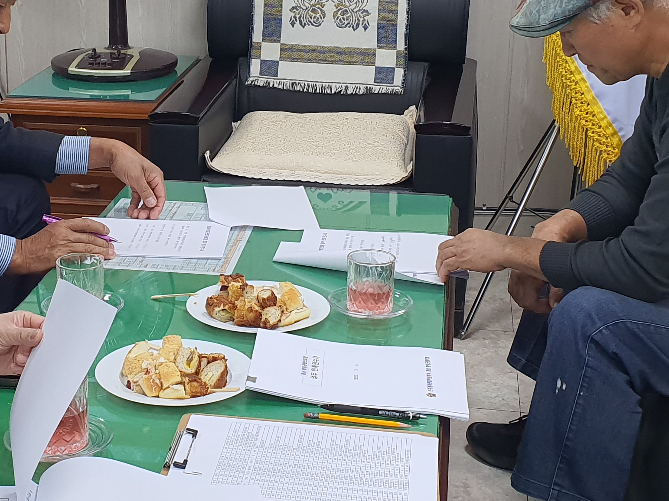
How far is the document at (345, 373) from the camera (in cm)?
181.4
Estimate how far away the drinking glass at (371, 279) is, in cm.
205.6
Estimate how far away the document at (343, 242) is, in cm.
230.9
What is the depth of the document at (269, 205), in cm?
257.9
